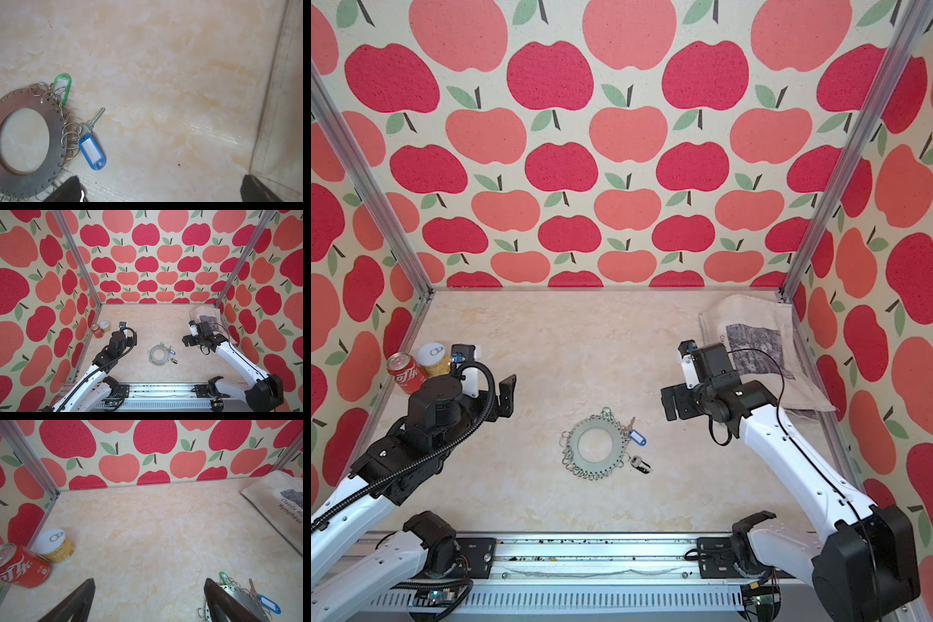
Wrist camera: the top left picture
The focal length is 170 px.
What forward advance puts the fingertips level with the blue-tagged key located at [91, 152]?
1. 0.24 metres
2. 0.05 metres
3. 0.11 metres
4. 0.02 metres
3. 0.11 metres
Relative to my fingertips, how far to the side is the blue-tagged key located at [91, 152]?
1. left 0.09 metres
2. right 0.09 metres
1. left 0.09 metres
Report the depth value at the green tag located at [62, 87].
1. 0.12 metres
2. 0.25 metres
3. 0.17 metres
2. 0.25 metres
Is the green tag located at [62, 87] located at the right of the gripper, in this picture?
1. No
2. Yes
1. No
